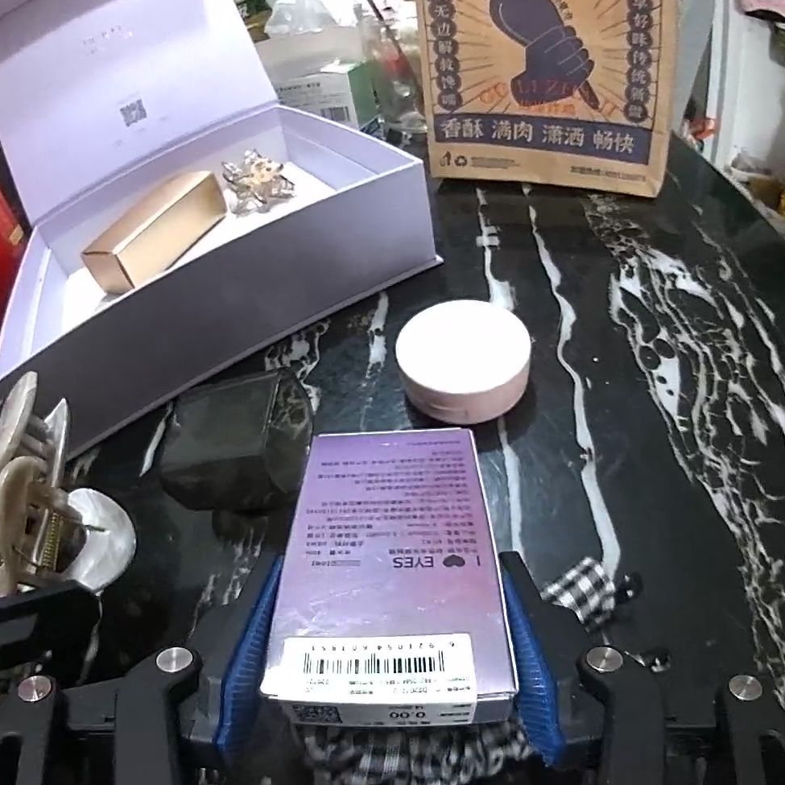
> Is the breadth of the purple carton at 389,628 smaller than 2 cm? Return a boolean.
False
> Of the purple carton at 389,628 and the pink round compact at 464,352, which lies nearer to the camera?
The purple carton is closest.
